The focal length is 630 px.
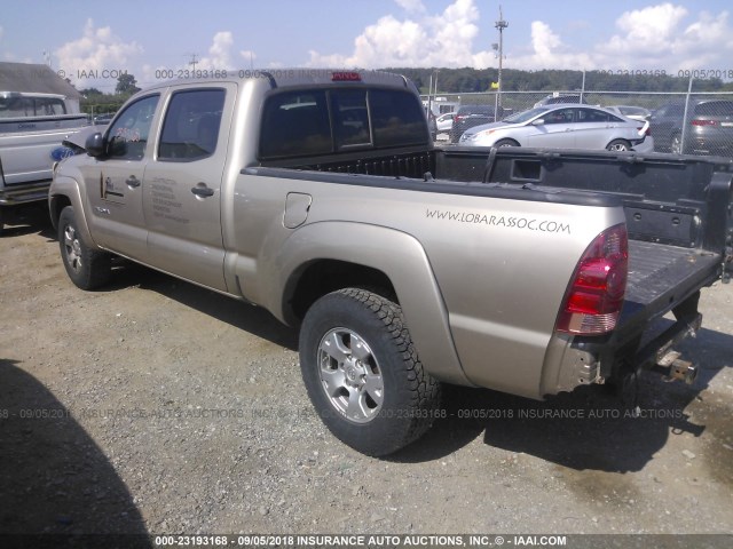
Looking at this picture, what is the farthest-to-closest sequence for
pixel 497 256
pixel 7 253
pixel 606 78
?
pixel 606 78
pixel 7 253
pixel 497 256

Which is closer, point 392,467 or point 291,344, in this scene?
point 392,467

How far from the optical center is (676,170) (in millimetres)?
3945

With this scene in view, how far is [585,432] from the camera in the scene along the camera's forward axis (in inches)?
142

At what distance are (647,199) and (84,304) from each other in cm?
479

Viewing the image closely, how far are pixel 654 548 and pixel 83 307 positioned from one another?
4957mm

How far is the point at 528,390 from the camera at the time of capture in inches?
106

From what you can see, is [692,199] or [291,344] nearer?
[692,199]

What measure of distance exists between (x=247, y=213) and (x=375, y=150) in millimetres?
1352

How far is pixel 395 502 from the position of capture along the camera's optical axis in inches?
119

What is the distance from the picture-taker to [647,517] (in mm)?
2871

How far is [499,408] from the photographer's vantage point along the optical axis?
12.6ft

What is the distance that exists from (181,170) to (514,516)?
297 centimetres

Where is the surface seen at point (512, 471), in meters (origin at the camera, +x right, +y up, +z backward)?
(0.75, -1.01, -3.25)

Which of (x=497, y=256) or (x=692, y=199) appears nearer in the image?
(x=497, y=256)

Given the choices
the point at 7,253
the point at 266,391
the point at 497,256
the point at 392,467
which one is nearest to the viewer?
the point at 497,256

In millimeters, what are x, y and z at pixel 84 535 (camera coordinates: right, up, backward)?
(-1252, -1160, -2803)

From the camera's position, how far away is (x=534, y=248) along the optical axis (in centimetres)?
250

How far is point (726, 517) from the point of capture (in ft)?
9.41

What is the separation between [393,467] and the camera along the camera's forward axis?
3291 millimetres

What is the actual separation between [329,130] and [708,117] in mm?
12392

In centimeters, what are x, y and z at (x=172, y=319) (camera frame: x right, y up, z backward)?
(-165, -38, -537)

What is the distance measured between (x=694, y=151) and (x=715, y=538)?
44.4 ft
